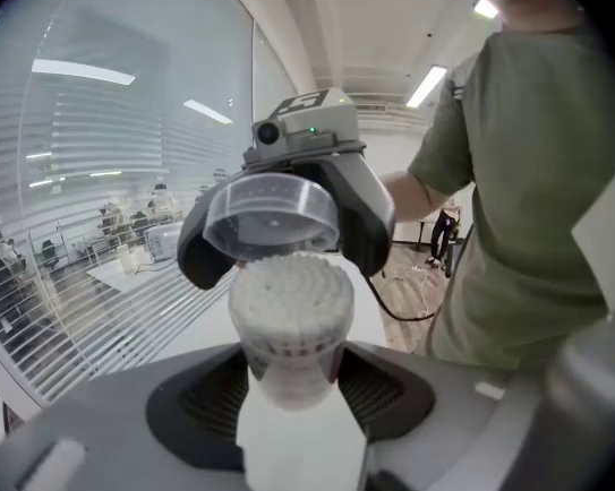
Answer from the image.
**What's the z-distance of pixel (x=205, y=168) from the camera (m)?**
0.527m or so.

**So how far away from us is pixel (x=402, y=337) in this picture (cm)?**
Maybe 129.0cm.

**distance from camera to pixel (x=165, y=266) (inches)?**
It's 15.5in away.

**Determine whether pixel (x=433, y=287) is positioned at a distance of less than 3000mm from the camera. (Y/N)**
Y

